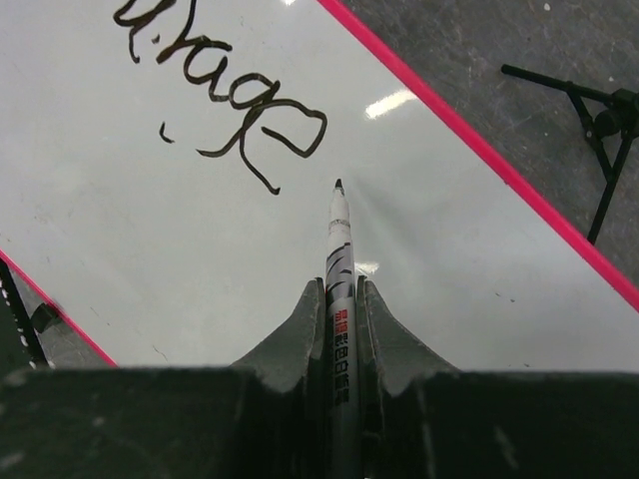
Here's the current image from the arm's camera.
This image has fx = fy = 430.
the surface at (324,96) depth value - 19.2 cm
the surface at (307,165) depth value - 20.7 cm
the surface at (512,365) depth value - 18.8 cm
